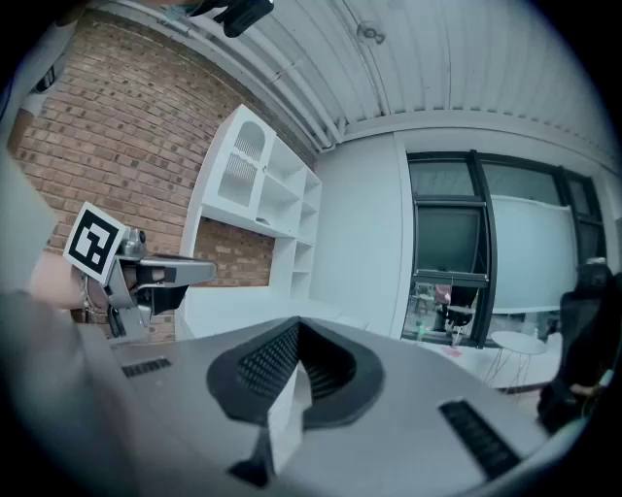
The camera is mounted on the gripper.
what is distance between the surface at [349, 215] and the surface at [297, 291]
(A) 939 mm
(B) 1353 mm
A

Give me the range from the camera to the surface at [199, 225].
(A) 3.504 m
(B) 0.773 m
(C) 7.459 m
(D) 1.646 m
B

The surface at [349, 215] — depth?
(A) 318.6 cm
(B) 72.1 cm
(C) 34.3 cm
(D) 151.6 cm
D

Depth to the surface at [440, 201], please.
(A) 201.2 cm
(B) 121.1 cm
B

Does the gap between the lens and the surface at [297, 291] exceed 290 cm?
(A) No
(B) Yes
A

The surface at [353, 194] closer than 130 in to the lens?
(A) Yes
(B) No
A

